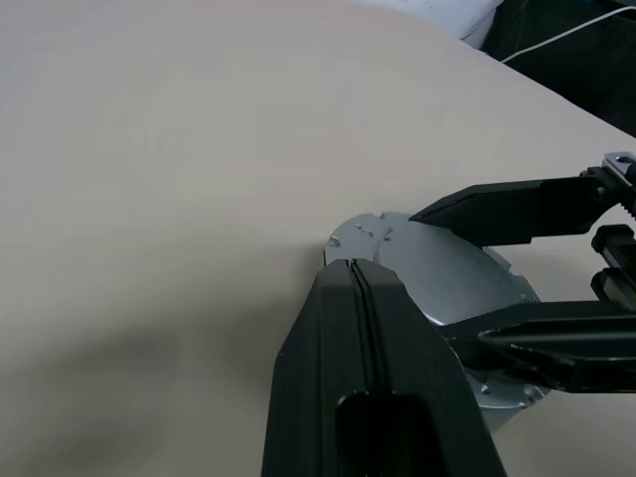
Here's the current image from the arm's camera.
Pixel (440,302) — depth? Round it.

Approximately 13 centimetres.

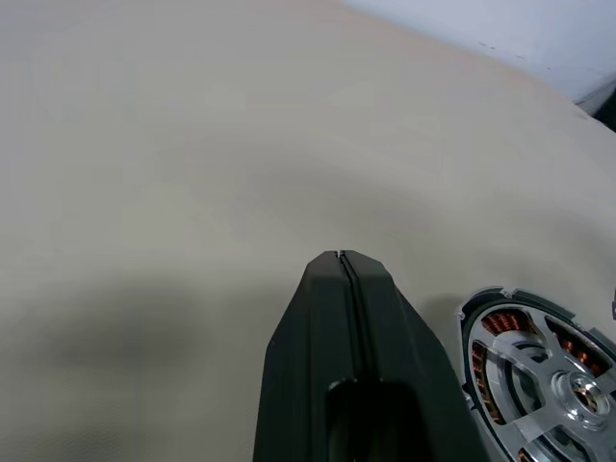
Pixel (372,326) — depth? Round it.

Approximately 6 centimetres.

